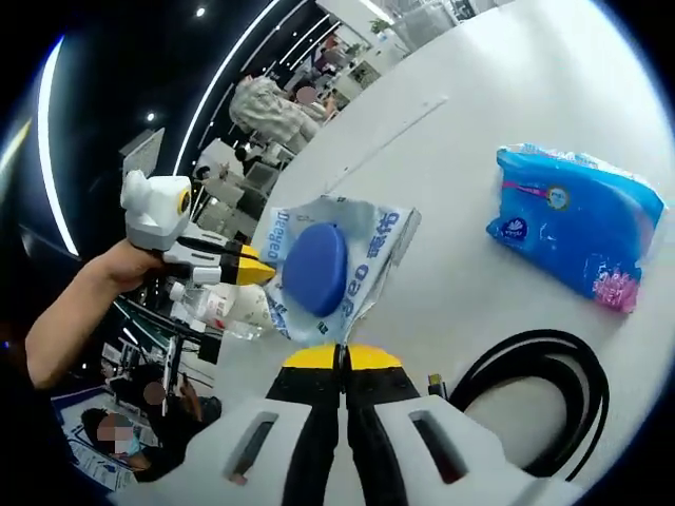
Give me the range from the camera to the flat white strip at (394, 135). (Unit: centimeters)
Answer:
Approximately 34.8 centimeters.
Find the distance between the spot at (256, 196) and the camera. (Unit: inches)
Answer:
Approximately 129.4 inches.
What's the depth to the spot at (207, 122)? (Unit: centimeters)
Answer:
Approximately 391.5 centimeters.
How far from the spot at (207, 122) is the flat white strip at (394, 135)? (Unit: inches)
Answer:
Approximately 218.3 inches.
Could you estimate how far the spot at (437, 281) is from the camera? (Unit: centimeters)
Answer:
Approximately 16.9 centimeters.
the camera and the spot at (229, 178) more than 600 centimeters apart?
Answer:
No.
